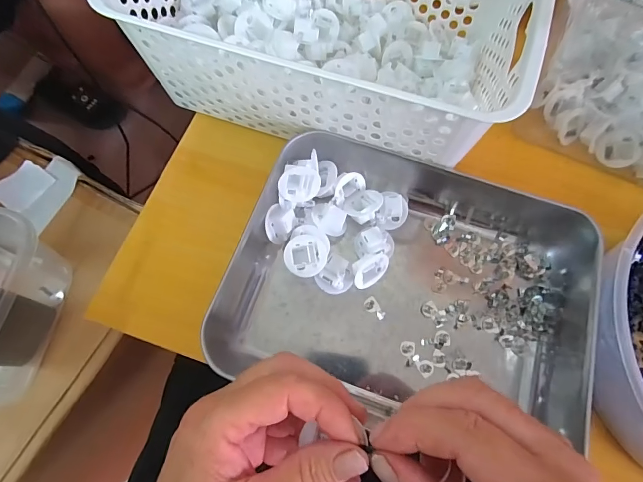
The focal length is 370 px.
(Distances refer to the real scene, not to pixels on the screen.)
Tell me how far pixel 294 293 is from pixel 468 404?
16.8 centimetres

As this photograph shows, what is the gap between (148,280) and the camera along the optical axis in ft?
1.007

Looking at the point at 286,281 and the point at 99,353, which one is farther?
the point at 99,353

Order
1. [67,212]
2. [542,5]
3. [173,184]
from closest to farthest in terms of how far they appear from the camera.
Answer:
[542,5] → [173,184] → [67,212]

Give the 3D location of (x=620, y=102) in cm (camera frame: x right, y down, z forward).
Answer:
(27.3, -12.7, 33.6)

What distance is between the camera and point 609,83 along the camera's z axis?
0.332m

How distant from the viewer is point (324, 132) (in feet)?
0.976

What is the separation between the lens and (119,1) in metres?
0.274

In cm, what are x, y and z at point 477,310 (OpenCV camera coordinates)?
(12.5, 5.6, 29.5)

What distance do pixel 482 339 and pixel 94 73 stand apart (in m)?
1.020

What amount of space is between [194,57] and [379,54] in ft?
0.589

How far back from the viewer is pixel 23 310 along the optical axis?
0.318m

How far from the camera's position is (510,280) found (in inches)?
12.02

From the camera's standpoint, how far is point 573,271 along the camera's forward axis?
285mm

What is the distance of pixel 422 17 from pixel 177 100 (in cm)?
25.9

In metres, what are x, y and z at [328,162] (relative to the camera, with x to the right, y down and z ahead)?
(0.006, -0.068, 0.317)

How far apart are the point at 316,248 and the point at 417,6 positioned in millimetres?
275

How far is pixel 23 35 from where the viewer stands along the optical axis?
0.792 metres

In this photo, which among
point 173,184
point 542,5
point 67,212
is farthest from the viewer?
point 67,212

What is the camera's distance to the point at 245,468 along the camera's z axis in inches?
6.37

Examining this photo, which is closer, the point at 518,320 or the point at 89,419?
the point at 518,320

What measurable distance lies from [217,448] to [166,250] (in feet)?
0.673

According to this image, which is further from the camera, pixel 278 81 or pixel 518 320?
pixel 518 320
